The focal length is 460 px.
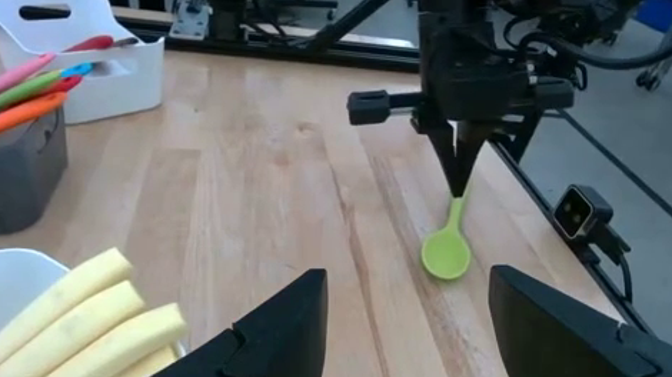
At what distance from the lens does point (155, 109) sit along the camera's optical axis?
56.6cm

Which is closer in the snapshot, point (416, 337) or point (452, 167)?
point (416, 337)

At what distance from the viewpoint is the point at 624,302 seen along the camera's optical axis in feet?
1.290

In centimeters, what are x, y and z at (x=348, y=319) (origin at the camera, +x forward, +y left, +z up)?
(34.3, -0.9, -9.8)

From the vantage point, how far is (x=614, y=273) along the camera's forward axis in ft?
1.531

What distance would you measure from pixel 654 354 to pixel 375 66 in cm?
75.7

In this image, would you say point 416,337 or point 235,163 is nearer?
point 416,337

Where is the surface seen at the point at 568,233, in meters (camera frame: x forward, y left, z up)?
(0.455, -0.236, -0.046)

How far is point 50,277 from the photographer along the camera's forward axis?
0.813 feet

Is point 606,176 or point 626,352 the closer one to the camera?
point 626,352

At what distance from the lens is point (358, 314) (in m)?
0.347

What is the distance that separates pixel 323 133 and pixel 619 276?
0.384 m

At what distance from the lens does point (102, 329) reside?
21.6cm

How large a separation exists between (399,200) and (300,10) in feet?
11.413

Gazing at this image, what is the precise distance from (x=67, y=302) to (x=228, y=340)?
0.190 meters

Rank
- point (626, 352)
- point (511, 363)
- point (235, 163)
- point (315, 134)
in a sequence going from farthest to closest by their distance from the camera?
1. point (315, 134)
2. point (235, 163)
3. point (511, 363)
4. point (626, 352)

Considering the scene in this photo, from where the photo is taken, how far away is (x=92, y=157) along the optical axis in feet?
1.538

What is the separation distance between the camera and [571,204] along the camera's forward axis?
1.508 feet

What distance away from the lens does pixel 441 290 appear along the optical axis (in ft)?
1.247

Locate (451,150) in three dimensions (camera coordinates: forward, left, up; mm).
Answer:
(386, -97, 32)

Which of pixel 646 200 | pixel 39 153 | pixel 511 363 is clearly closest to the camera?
pixel 511 363

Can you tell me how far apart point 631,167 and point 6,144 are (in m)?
2.898

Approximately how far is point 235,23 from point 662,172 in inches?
107.35
